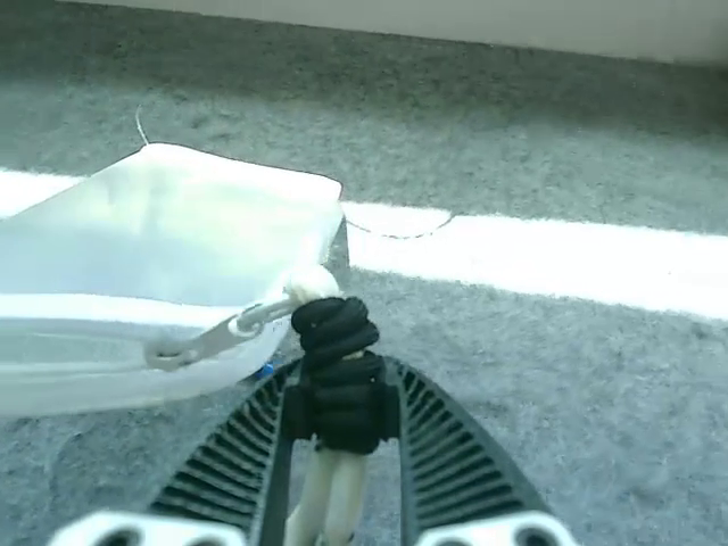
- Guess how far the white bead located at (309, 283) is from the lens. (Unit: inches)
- The depth is 4.8 in.
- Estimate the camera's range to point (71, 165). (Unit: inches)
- Estimated at 12.9 in.
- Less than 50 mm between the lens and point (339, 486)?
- Nope
